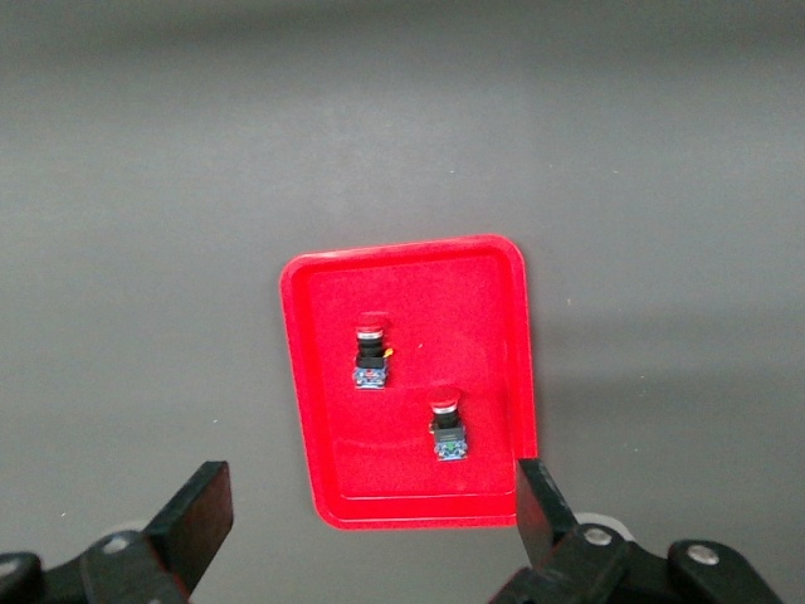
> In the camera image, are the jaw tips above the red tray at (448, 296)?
No.
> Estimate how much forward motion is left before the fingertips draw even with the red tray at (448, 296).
38.4 centimetres.
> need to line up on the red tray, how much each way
5.6 centimetres to the right, then 4.1 centimetres up.
